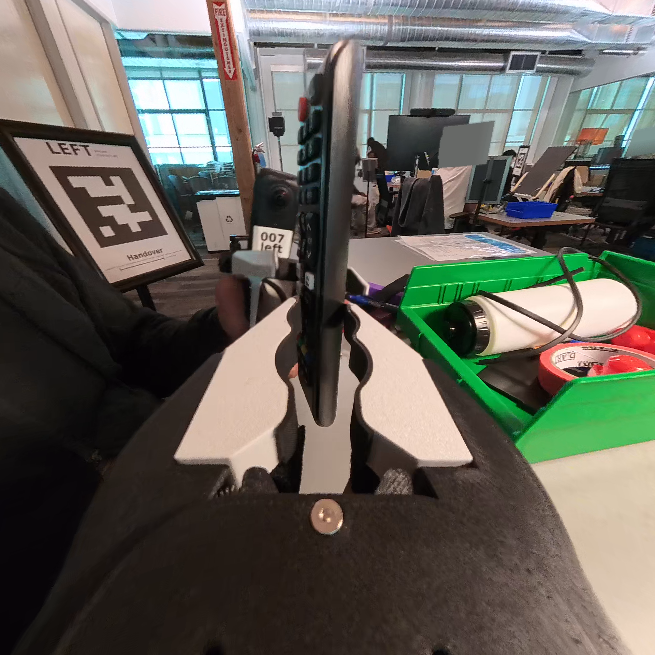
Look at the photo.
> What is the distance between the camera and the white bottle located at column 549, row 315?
Looks like 0.306 metres.
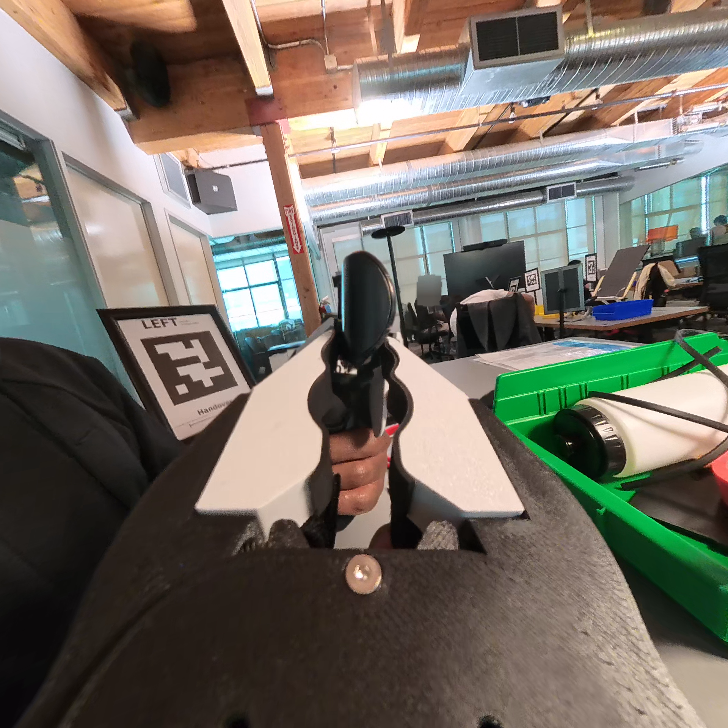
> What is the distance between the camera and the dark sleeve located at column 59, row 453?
Looks like 0.244 metres.
